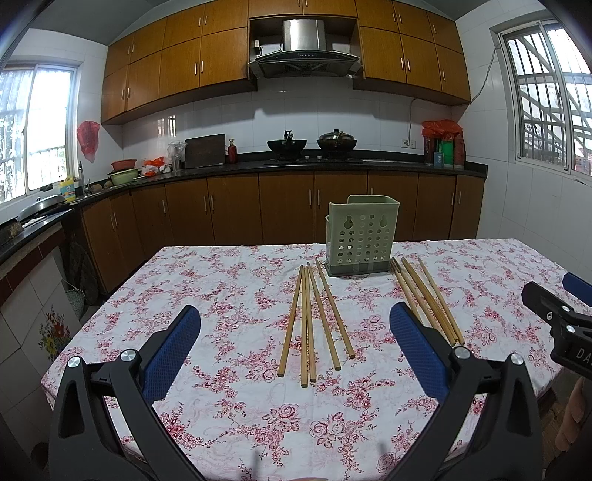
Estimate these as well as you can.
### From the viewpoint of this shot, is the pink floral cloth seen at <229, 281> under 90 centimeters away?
Yep

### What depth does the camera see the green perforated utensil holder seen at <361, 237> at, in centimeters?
40.0 centimeters

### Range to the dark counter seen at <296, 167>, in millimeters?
1454 millimeters

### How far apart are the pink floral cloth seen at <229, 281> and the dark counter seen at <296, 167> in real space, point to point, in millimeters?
1191 millimeters

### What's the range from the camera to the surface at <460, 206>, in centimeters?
151.8 centimeters

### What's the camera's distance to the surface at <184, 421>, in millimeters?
155 millimeters

